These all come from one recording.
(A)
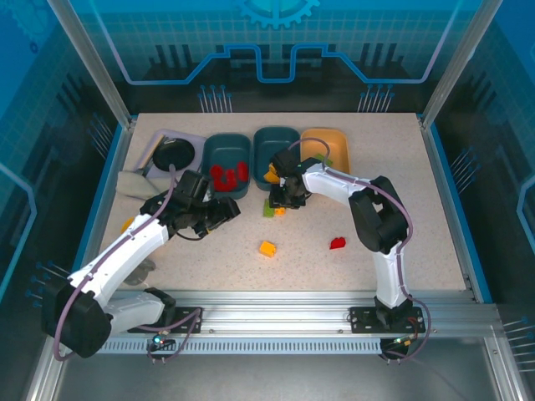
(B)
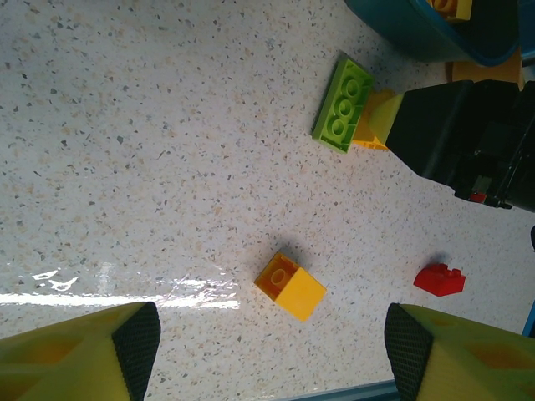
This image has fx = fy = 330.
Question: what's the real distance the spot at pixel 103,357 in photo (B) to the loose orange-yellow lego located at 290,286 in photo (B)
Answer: Around 18.1 centimeters, point to point.

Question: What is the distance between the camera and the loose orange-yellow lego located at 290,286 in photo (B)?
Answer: Estimated at 23.5 centimeters.

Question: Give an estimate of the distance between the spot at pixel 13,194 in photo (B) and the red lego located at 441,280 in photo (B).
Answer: They're about 38.1 centimeters apart.

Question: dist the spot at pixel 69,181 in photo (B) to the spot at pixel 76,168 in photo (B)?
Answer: Around 0.8 centimeters, point to point.

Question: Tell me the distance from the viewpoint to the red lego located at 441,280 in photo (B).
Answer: 35.2 centimeters or so.

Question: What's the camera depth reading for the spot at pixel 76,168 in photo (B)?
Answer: Somewhere near 17.8 centimeters.

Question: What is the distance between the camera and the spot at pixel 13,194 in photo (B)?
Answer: It's 16.6 centimeters away.

